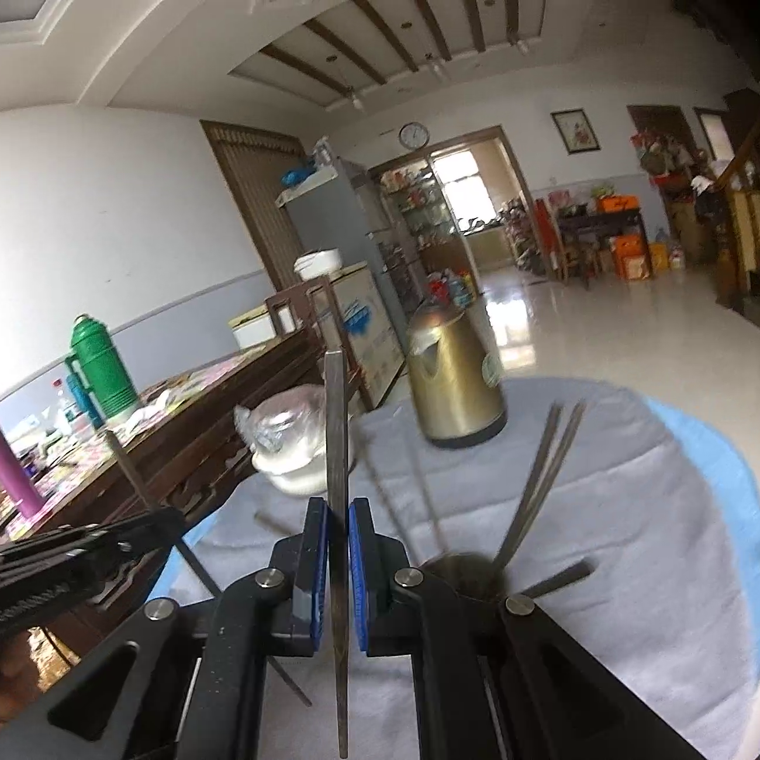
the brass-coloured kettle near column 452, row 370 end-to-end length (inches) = 8.9
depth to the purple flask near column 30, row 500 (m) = 0.470
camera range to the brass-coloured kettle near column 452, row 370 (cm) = 51.3
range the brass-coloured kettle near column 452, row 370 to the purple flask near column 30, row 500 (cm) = 76.6
